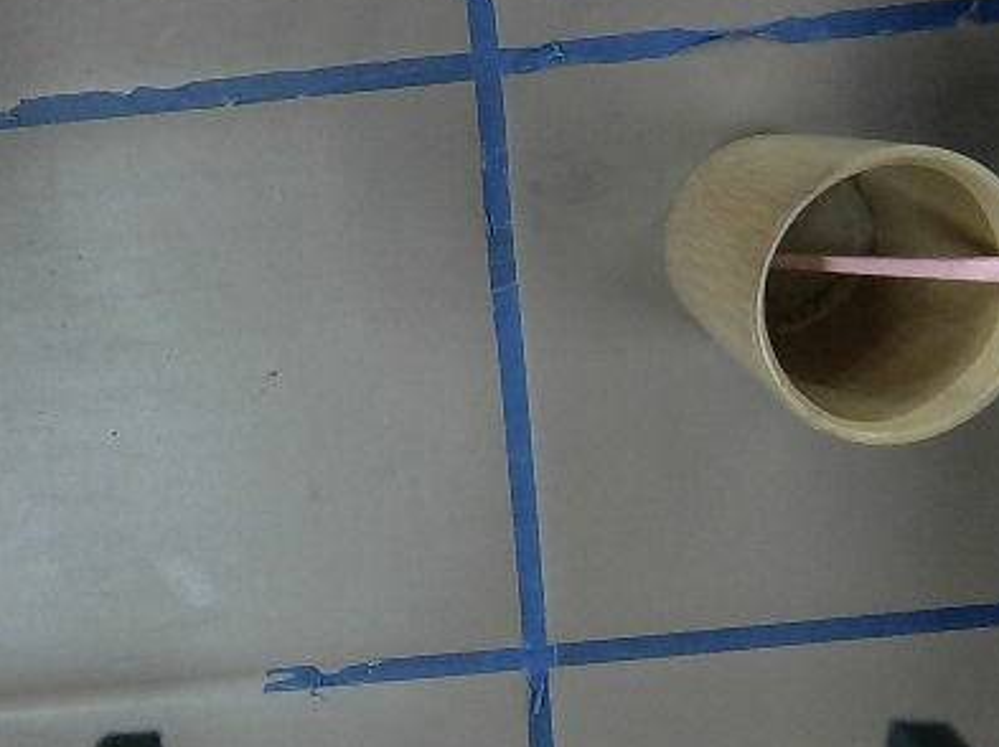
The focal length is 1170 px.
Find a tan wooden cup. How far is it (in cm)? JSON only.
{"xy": [878, 359], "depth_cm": 38.4}
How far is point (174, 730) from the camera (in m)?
0.490
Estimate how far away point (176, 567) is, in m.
0.475
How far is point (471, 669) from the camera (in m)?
0.484
